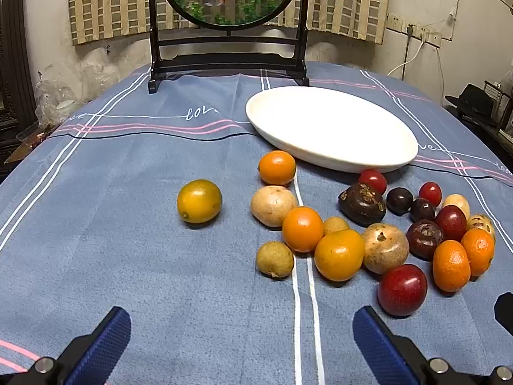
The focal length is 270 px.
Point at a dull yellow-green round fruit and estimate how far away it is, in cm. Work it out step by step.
Pixel: (274, 258)
Edges: (256, 260), (294, 260)
Apparent span = 294 - 256 = 38 px
True span ≈ 2.8 cm
Distance = focal length * true span / apparent span = 270 * 2.8 / 38 = 19.9 cm
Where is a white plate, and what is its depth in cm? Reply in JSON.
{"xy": [325, 127], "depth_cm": 37.9}
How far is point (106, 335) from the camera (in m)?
0.083
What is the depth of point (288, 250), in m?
0.199
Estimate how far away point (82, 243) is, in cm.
22.1
